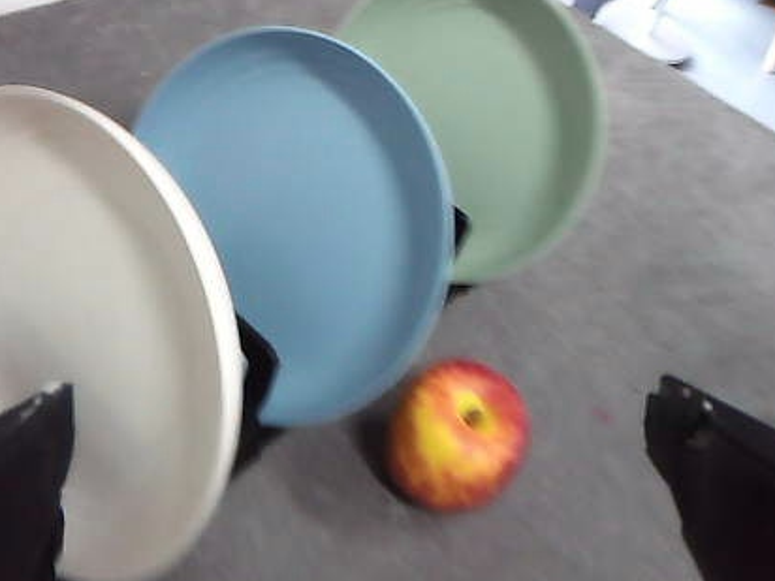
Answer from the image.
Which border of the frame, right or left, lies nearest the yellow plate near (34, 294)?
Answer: Left.
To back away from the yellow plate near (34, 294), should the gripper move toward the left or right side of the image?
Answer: Right.
